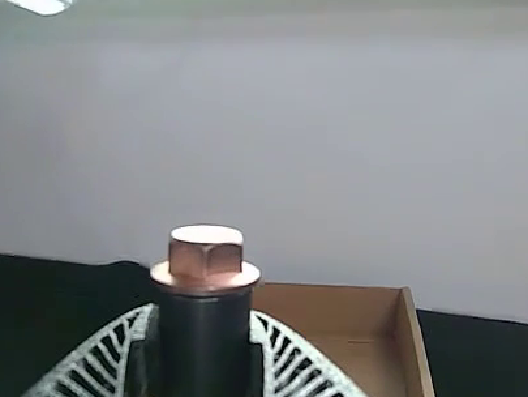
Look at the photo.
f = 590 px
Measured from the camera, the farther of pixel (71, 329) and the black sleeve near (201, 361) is pixel (71, 329).
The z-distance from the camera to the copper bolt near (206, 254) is 119mm.
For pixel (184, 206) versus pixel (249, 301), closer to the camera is pixel (249, 301).
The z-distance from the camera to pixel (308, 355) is 114mm.
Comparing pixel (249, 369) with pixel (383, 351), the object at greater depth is pixel (383, 351).
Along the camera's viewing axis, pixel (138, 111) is 501mm out.
